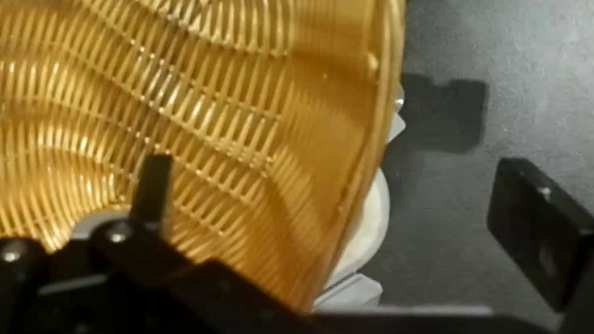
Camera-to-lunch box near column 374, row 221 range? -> 21.9 centimeters
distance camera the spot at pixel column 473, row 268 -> 29.1 centimeters
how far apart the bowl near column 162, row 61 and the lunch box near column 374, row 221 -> 10.1 centimeters
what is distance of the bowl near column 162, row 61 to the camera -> 22.6 centimeters
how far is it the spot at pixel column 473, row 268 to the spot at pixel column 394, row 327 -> 20.6 centimeters
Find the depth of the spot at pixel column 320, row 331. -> 8.3 centimeters
